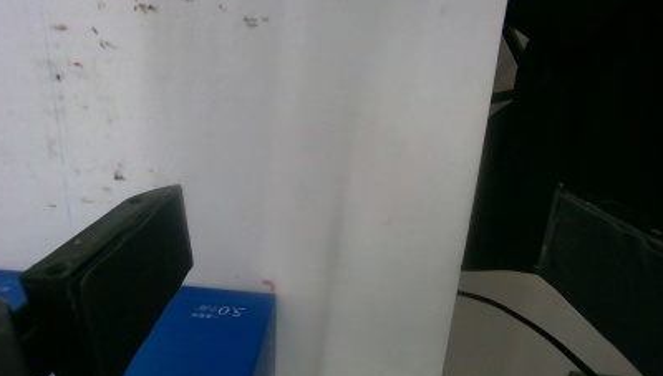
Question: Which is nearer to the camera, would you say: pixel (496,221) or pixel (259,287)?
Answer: Pixel (259,287)

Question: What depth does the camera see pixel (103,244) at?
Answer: 63 millimetres

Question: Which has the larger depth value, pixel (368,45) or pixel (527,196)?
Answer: Pixel (527,196)

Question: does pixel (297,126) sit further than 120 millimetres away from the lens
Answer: Yes

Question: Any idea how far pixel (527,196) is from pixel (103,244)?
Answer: 397 millimetres

